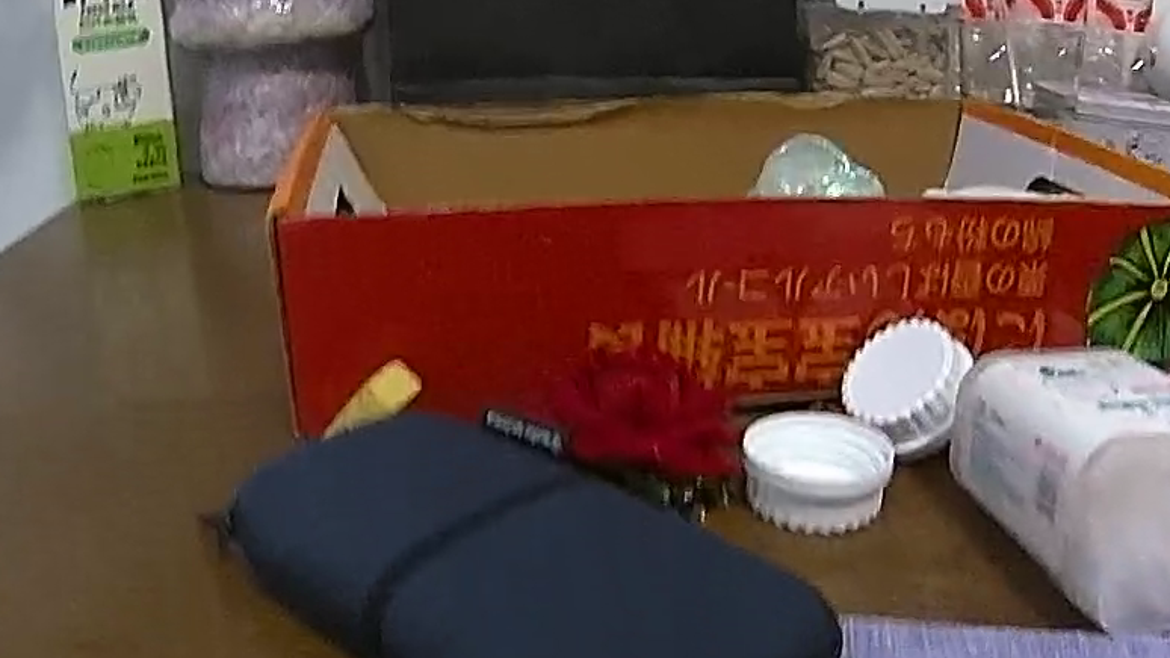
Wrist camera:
object width the red fabric flower ... 4.9 cm.
the cardboard box at (x=485, y=248) / the red fabric flower at (x=628, y=412) distance ... 6.3 cm.
